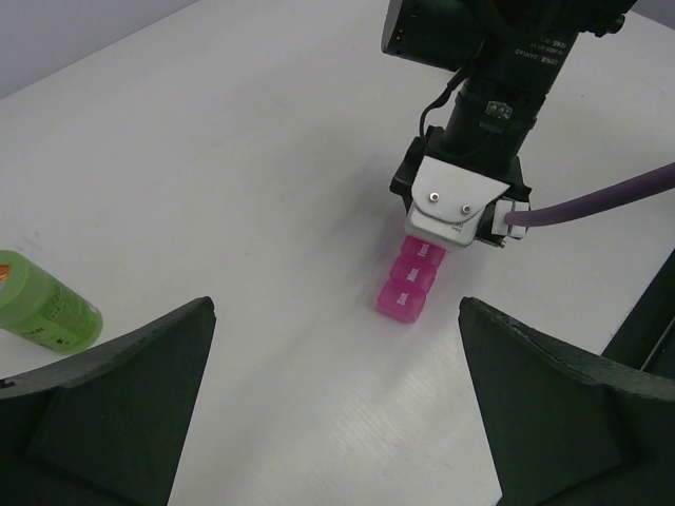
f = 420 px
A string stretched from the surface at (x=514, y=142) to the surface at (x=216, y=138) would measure 34 centimetres.
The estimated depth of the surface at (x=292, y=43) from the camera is 57 centimetres.
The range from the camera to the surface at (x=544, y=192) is 45 centimetres.
